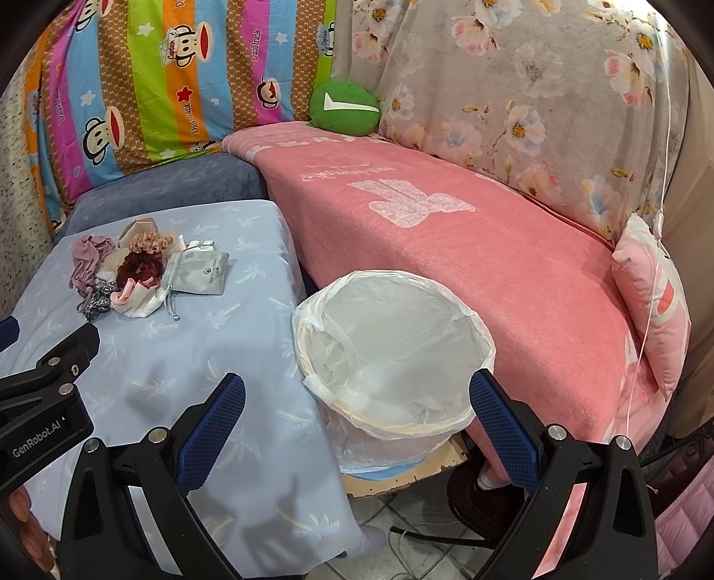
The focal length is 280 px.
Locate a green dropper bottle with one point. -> I can't see the green dropper bottle here.
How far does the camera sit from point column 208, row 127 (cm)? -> approximately 88.9 centimetres
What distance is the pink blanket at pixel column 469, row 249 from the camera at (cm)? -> approximately 45.2 centimetres
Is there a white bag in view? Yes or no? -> yes
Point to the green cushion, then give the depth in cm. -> column 346, row 106, 110.3 centimetres
